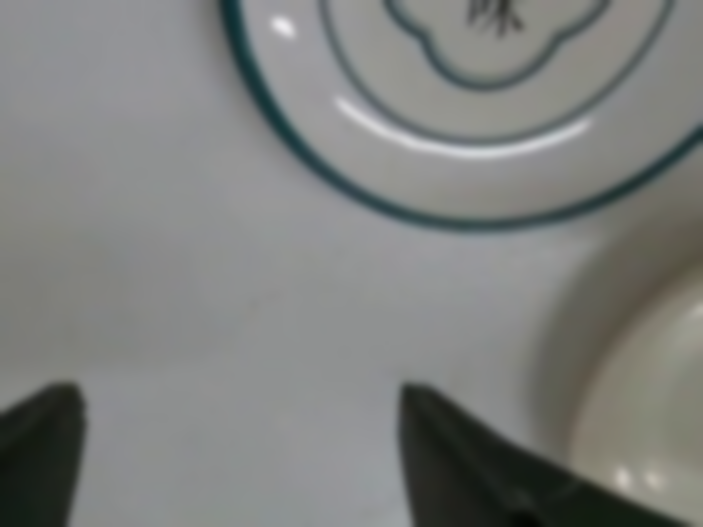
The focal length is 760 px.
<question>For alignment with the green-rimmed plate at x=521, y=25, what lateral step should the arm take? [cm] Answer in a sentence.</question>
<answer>For the fingers to line up with the green-rimmed plate at x=521, y=25, the hand should shift 9.2 centimetres right.</answer>
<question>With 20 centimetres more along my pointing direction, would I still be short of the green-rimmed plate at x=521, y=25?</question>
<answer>no</answer>
